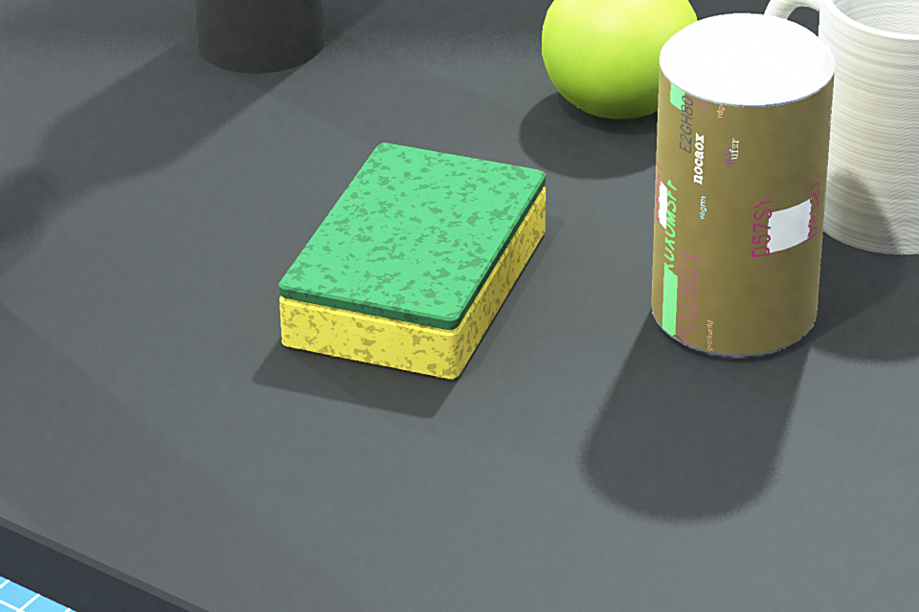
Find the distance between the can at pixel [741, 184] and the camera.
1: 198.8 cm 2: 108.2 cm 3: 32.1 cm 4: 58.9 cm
2
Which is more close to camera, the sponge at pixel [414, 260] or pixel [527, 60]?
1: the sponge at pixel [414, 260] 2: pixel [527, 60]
1
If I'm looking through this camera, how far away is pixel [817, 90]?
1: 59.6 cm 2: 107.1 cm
2
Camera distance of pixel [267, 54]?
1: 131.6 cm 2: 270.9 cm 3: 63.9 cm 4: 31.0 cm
1
